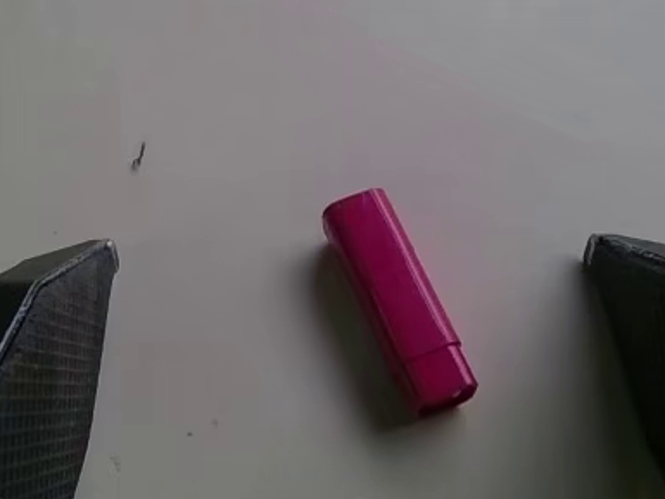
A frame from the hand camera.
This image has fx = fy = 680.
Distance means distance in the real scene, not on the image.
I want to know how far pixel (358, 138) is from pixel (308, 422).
roughly 4.7 cm

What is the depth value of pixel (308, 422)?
Approximately 9.7 cm.

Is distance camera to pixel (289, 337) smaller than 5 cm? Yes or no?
no

